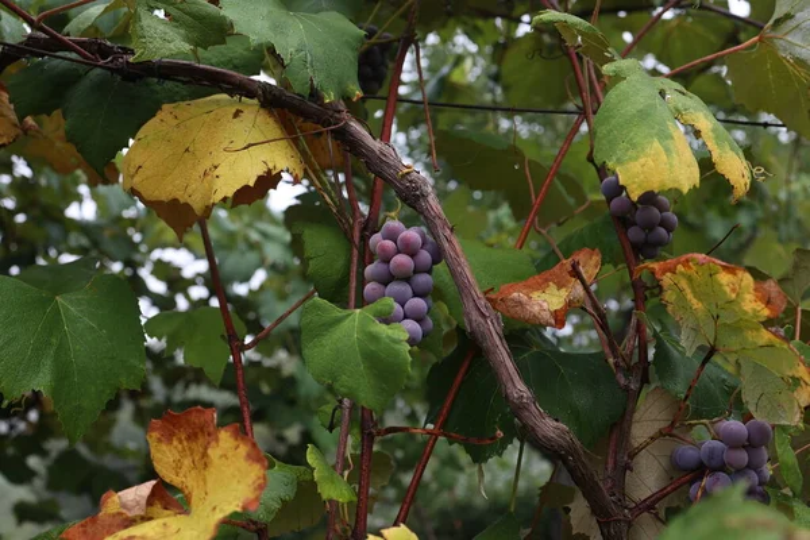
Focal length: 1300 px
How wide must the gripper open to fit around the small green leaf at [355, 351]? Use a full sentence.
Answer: For the small green leaf at [355, 351], the width is 9.1 cm.
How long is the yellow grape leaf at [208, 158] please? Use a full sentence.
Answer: Tip to tip, the yellow grape leaf at [208, 158] measures about 14.6 cm.
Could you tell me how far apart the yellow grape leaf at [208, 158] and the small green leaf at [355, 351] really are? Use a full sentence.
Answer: The Euclidean distance from the yellow grape leaf at [208, 158] to the small green leaf at [355, 351] measures 25.6 cm.
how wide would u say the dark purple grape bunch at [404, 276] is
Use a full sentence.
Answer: The physical width of the dark purple grape bunch at [404, 276] comes out to 6.2 cm.
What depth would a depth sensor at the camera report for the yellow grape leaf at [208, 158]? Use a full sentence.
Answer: The camera's distance to the yellow grape leaf at [208, 158] comes out to 111.2 cm.
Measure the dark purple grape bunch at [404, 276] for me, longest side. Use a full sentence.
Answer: End to end, the dark purple grape bunch at [404, 276] spans about 9.9 cm.
